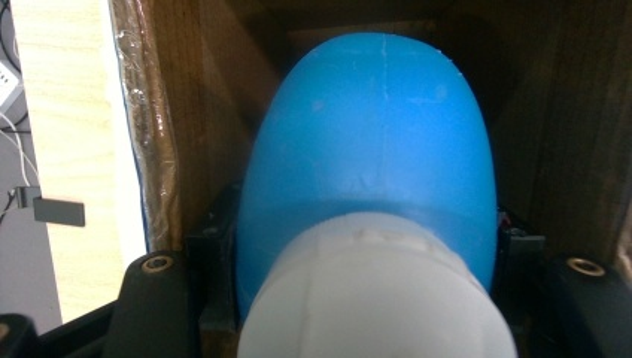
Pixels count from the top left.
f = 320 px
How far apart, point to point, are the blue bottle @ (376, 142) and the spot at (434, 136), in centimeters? It comes to 1.2 cm.
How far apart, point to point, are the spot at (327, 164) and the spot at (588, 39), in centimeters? It comes to 7.0 cm.
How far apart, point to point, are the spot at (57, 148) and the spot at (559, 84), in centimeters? It comes to 33.2 cm.
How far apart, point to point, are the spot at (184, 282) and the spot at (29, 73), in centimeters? It comes to 30.0 cm.
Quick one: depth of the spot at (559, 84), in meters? Maybe 0.085 m.
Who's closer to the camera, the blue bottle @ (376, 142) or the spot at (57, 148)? Should be the blue bottle @ (376, 142).
